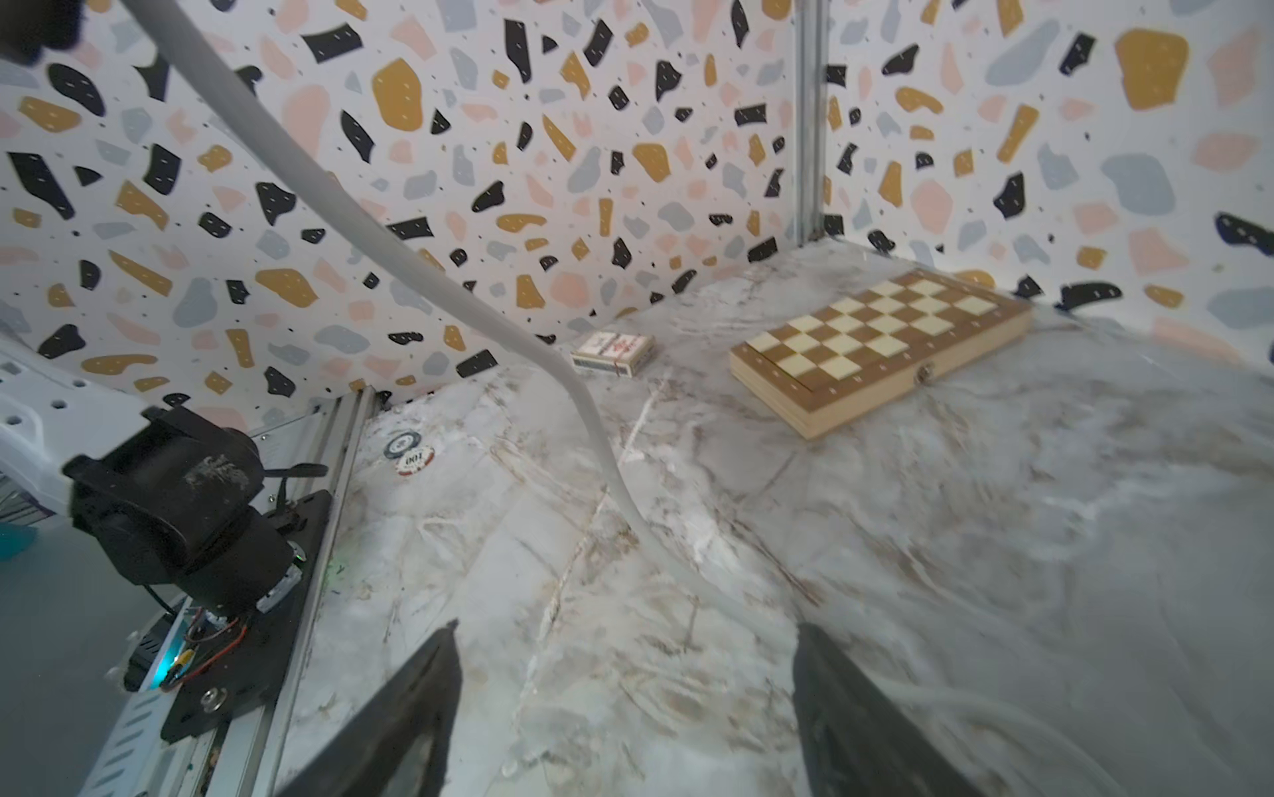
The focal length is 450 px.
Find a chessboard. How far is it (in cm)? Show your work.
Pixel: (891, 336)
Edges: (761, 399), (986, 289)
Size in the image = √((986 − 761)² + (399 − 289)²) = 250 px
True size ≈ 24.5 cm
Distance from the camera = focal length × true size ÷ size in the image = 450 × 24.5 ÷ 250 = 44.1 cm
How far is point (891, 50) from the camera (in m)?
0.531
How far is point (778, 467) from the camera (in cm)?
35.7
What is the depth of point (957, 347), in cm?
38.3
